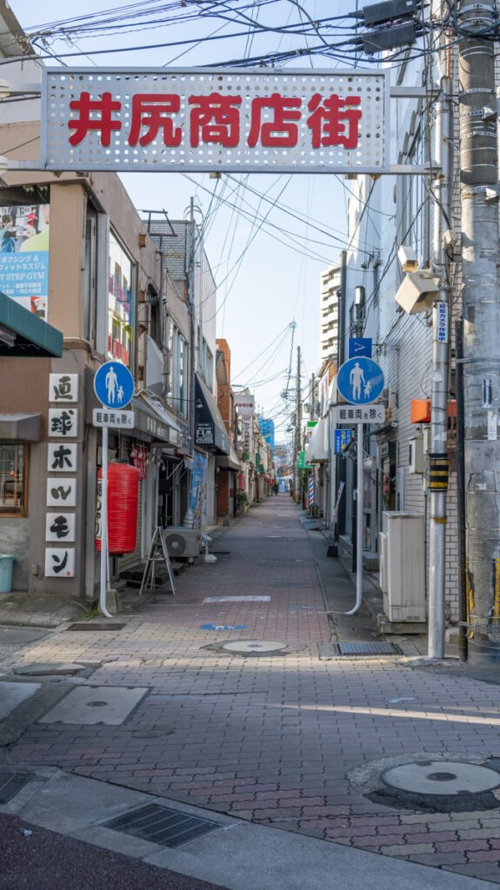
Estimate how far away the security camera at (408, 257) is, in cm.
895.3
